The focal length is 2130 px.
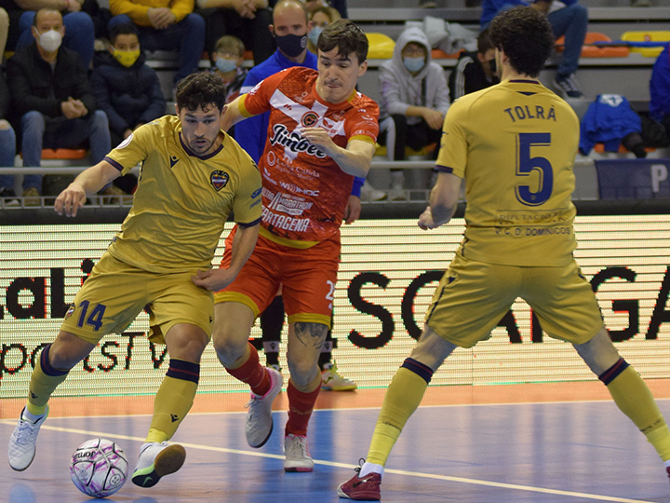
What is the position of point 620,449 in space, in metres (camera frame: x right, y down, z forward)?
(1.50, 1.04, 11.18)

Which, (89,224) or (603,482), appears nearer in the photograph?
(603,482)

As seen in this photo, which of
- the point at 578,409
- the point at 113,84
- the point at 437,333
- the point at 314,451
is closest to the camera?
the point at 437,333

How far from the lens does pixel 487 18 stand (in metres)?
22.9

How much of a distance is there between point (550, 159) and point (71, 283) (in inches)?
270

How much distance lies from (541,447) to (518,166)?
9.94 ft

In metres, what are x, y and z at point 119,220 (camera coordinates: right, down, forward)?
(-1.53, -0.22, 15.16)

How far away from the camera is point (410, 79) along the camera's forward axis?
20808mm

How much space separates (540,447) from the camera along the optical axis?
37.2 feet

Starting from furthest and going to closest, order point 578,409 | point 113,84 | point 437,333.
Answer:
point 113,84
point 578,409
point 437,333

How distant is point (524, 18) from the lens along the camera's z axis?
8573 millimetres

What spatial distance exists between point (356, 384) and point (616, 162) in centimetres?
355

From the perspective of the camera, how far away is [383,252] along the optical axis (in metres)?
15.9

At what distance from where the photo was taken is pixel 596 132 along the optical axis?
71.8 ft

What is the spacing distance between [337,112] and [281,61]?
2134 millimetres

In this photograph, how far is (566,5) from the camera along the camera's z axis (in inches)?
942

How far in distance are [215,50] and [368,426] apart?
8091mm

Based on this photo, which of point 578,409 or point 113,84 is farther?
point 113,84

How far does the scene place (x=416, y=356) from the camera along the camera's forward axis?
29.1ft

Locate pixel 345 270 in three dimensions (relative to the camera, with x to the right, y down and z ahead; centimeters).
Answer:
(8, 14, 1584)

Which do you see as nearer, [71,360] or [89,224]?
[71,360]

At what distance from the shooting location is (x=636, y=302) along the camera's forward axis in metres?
16.4

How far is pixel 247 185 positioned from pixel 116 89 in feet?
33.0
